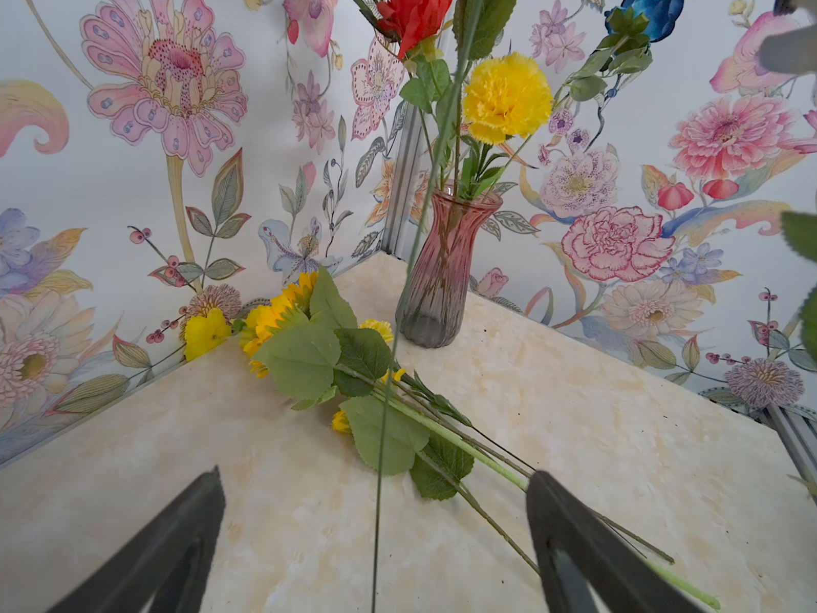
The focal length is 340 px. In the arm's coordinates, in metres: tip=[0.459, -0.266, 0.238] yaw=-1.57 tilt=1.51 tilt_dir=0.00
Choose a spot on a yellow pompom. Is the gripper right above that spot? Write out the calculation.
Yellow pompom: pixel (505, 96)
Spot straight below the gripper: below the image
Error right in the image ~ 0.085 m
Error up in the image ~ 0.251 m
Image right, in the arm's axes = (cos(yaw), sin(yaw)) = (cos(-1.57), sin(-1.57)) = (0.001, -1.000)
Image up, in the arm's axes = (-sin(yaw), cos(yaw)) = (1.000, 0.001)
Move = error right * image right + error up * image up = 0.085 * (0.001, -1.000) + 0.251 * (1.000, 0.001) = (0.251, -0.085) m
Target = tip + move = (0.459, -0.266) + (0.251, -0.085) = (0.710, -0.351) m
Length of the move = sqrt(0.251**2 + (-0.085)**2) = 0.265 m
Lined up (within 0.02 m)? 0.265 >= 0.02, so no
